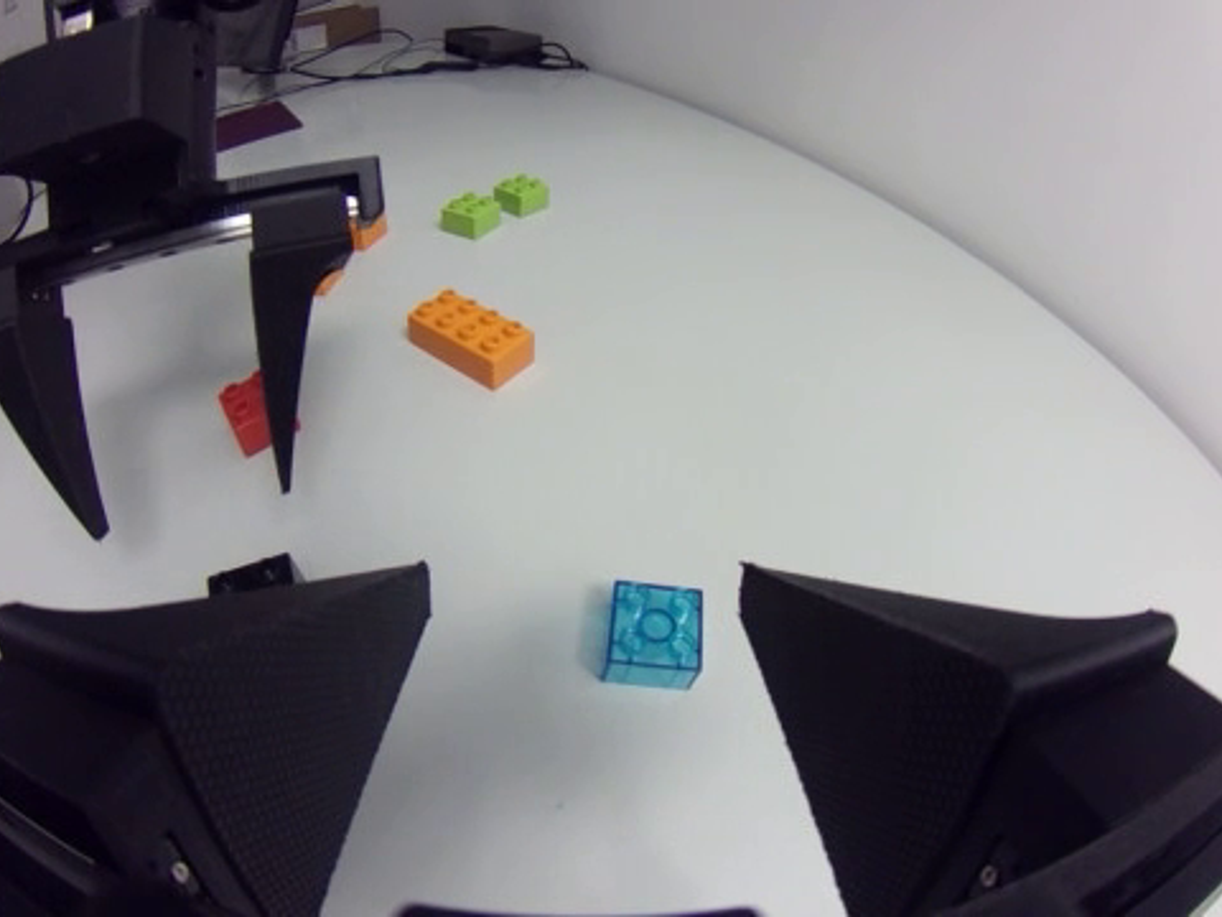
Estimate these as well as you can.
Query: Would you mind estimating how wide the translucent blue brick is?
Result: Approx. 31mm
